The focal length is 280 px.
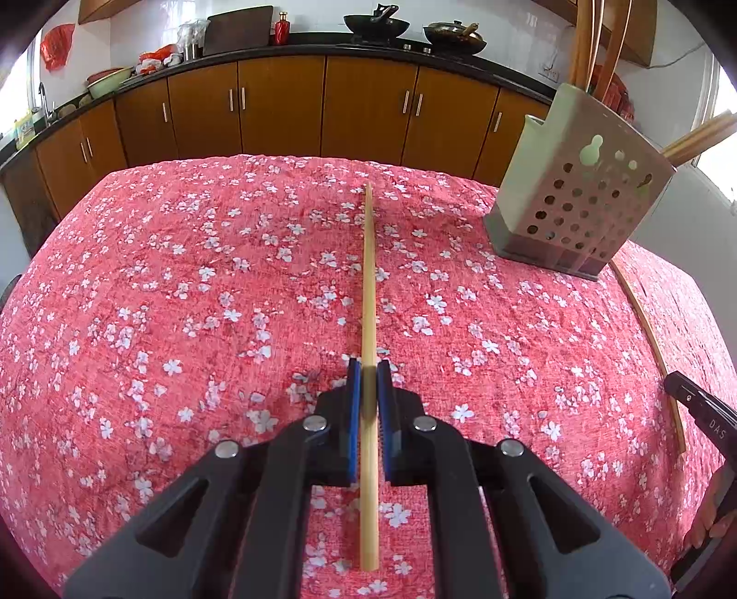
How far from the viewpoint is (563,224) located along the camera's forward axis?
6.96 inches

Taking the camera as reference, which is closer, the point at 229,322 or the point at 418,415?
the point at 418,415

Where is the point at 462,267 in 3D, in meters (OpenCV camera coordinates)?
(0.068, -0.024, 0.193)

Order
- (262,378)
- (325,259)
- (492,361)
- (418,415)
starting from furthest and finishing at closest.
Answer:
(325,259) → (492,361) → (262,378) → (418,415)

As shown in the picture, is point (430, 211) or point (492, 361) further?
point (430, 211)

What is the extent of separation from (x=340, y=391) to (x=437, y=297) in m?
0.10

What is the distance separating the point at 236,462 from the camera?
60mm

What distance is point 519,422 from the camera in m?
0.12

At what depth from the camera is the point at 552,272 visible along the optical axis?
0.689ft

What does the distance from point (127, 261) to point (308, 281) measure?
5.85 inches

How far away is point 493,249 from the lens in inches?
8.42

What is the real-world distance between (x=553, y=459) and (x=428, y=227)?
187mm

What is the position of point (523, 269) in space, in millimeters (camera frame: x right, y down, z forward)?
(127, -26, 204)

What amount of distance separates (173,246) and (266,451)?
0.572 ft

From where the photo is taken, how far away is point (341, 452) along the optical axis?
0.07m

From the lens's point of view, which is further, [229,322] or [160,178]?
[160,178]

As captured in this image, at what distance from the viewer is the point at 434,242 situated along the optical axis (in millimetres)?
207

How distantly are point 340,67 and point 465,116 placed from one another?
0.60m

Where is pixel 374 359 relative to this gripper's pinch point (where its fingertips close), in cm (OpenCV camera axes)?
(0.4, -0.7, 0.5)

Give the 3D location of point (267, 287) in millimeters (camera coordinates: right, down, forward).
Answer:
(-58, -8, 159)

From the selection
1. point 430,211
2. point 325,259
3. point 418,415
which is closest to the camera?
point 418,415

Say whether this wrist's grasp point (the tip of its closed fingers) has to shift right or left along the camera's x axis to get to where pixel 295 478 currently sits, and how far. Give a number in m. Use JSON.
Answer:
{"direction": "left", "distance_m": 0.017}

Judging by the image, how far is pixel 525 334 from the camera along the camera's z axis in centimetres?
16.1

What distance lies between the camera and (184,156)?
43.48 inches

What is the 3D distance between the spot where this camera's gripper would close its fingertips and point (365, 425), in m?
0.03

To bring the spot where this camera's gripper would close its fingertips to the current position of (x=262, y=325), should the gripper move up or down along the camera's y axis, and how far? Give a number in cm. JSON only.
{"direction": "up", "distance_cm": 2.2}

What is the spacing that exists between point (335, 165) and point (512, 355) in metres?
0.24
